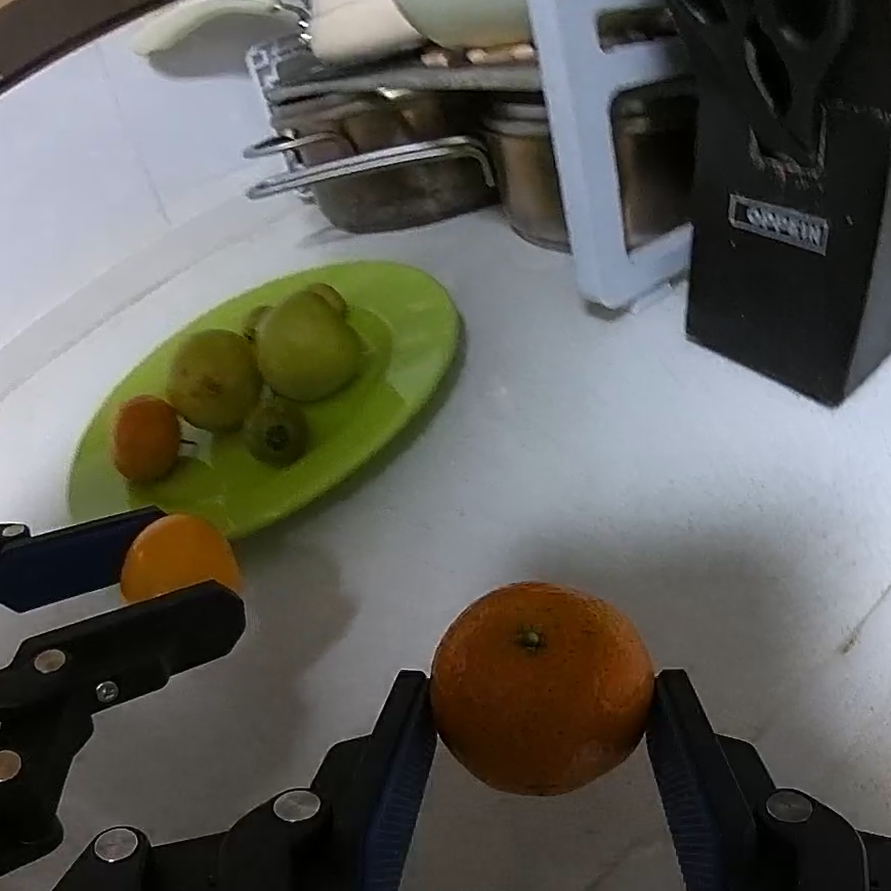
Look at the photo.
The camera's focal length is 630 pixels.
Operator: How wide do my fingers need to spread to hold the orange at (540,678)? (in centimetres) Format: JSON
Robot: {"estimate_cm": 3.9}
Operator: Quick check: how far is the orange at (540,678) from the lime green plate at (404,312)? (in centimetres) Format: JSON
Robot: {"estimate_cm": 24.9}
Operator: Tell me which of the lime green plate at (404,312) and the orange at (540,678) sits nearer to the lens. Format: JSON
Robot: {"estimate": "orange"}
